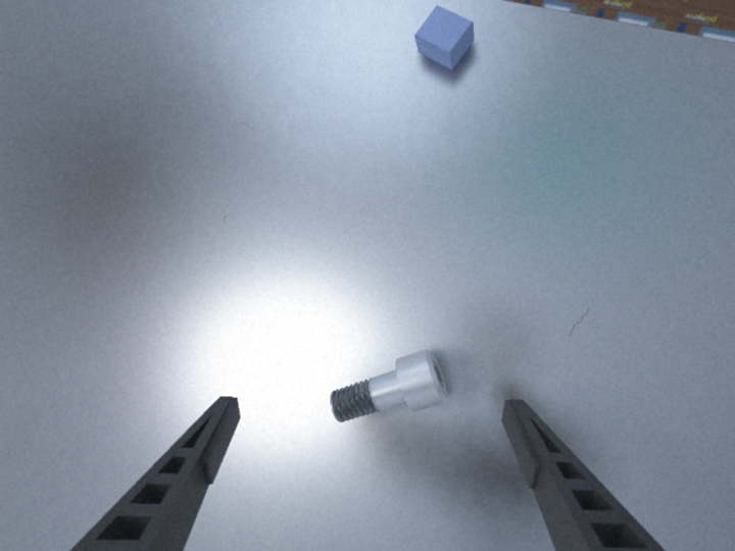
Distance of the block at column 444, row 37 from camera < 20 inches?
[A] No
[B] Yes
B
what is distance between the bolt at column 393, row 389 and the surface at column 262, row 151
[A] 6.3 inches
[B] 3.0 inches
A
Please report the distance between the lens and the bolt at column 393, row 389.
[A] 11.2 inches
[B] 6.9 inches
B
